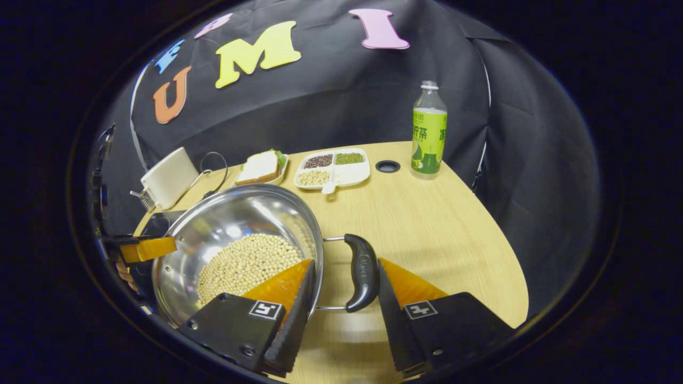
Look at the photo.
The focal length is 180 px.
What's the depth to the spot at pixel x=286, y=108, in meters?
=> around 0.514 meters
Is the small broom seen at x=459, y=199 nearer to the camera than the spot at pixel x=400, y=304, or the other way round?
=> no small broom in view
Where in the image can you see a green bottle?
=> x=428, y=133
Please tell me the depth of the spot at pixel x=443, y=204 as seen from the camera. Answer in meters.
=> around 0.248 meters
